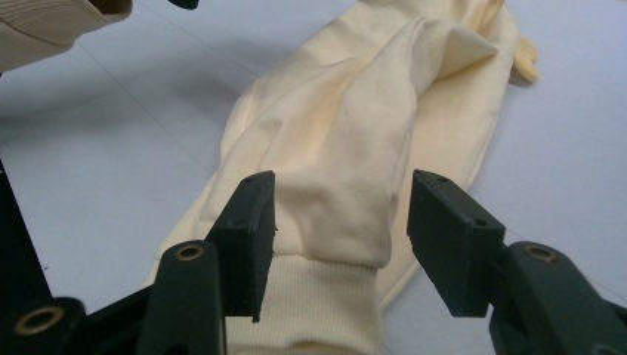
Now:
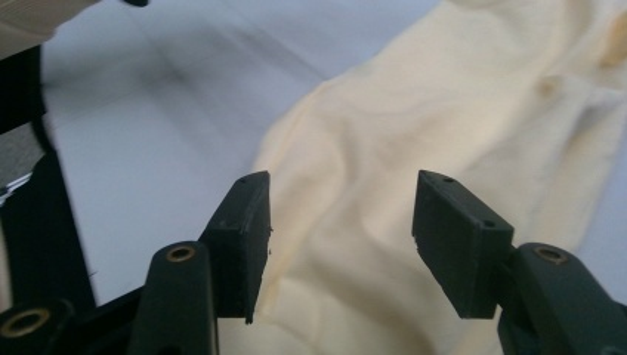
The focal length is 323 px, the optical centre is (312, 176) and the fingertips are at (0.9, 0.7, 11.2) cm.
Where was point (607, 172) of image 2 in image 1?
[492, 125]
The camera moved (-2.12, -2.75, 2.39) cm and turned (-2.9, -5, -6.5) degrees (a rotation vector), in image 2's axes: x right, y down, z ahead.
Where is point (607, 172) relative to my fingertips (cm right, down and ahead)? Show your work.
Same point in image 1: (492, 125)
Lens distortion: small
Corrected for the turn = (492, 125) rotated by (2.9, 5, 6.5) degrees = (539, 129)
Disparity in x = 539 - 607 = -68 px
Pixels from centre = 539 - 312 = 227 px
Depth = (focal length * move right - pixels from centre * move ahead) / disparity = (323 * (-2.12) - 227 * 2.39) / (-68) = (-684.76 - 542.53) / (-68) = -1227.29 / (-68) = 18.0 cm
Right of the camera ~ 16.6 cm
Down from the camera ~ -0.3 cm
From the fingertips = (right, down, depth) - fingertips = (16.6, -0.3, 18.0) - (0.9, 0.7, 11.2) = (15.7, -1.0, 6.8) cm
Between the fingers? no
